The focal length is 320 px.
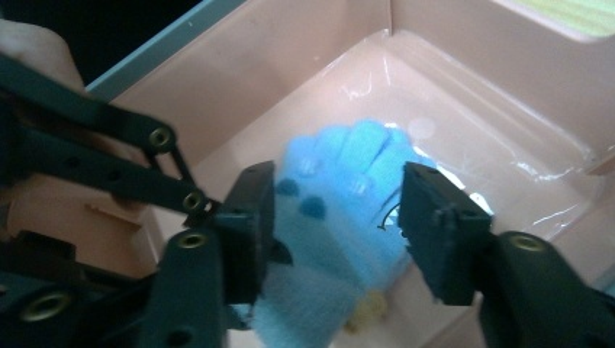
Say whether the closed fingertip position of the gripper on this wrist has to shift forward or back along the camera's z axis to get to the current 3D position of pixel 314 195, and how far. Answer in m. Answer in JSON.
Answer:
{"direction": "forward", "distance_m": 0.062}

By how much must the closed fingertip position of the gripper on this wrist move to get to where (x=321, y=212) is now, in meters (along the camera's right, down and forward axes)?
(-0.001, 0.014, 0.058)

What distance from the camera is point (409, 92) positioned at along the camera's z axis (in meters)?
0.21

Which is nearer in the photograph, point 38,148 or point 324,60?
point 38,148

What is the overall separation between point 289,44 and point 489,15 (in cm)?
11.4

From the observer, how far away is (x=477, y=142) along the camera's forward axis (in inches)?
7.10

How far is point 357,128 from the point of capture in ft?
0.58

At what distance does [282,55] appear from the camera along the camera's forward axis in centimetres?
20.6

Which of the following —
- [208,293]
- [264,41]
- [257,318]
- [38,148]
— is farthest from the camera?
[264,41]

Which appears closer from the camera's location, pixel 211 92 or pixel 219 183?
pixel 211 92

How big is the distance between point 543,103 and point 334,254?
13.9cm

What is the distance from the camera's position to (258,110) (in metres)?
0.23

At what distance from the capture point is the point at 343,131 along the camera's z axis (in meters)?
0.18

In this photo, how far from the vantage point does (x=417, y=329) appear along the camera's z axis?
0.15m

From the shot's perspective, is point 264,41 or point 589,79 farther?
point 264,41

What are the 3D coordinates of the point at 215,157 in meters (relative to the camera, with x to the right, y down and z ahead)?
(-0.066, -0.012, 0.226)

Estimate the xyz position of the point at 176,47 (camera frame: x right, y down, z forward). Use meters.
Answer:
(-0.069, -0.067, 0.167)

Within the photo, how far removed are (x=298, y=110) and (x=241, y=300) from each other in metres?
0.16

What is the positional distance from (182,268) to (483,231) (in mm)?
65

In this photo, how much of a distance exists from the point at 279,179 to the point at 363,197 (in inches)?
2.04

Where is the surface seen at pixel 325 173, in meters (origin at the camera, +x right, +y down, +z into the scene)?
(0.010, 0.000, 0.175)

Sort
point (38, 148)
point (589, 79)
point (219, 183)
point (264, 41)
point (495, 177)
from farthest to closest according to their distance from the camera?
1. point (219, 183)
2. point (264, 41)
3. point (495, 177)
4. point (589, 79)
5. point (38, 148)

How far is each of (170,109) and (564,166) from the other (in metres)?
0.22

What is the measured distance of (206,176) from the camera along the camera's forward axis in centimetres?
22.2

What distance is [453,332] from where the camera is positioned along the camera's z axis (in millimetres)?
149

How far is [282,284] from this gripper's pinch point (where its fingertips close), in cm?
4.2

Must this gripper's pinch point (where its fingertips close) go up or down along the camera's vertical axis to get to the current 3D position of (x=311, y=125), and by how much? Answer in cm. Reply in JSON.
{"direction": "up", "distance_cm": 4.0}
